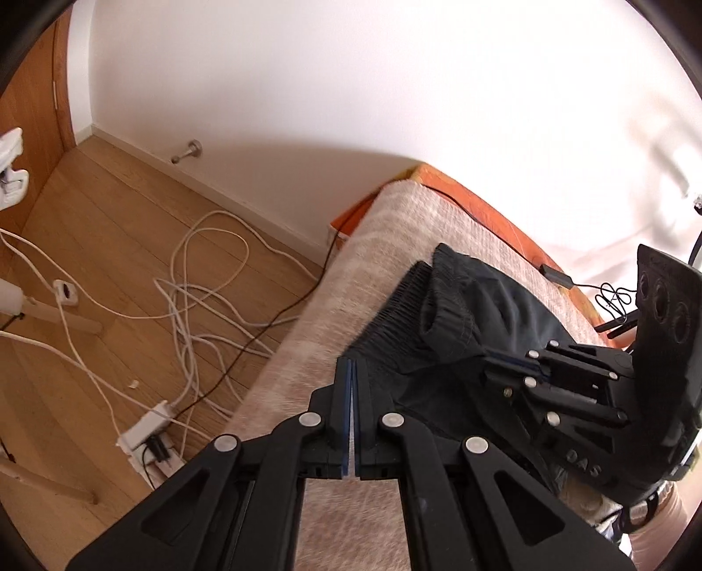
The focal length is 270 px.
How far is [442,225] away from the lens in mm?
271

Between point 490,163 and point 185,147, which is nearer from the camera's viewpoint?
point 490,163

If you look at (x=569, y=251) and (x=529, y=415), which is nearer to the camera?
(x=529, y=415)

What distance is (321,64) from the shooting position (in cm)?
29.1

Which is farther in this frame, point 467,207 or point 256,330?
point 256,330

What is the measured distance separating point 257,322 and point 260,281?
0.095 metres

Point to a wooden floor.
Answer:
(109, 219)

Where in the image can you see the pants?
(474, 316)

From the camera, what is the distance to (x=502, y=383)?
0.138 meters

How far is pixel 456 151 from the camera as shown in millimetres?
331

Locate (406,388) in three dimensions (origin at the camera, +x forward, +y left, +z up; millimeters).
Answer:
(152, -35, -57)

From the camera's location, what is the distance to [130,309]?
1.361 feet

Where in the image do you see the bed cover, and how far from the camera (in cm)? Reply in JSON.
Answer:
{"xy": [373, 245], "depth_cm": 22.3}

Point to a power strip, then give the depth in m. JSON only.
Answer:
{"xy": [146, 432], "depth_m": 0.281}

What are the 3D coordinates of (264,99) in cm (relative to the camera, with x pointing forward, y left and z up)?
(36.5, 15.0, 34.3)

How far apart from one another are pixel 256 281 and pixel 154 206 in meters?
0.370

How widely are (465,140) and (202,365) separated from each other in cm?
57.4

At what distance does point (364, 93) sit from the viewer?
313 mm

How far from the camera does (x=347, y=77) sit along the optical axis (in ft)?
0.980

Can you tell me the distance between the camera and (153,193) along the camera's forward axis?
55.3 centimetres

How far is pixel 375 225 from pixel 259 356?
0.357 m
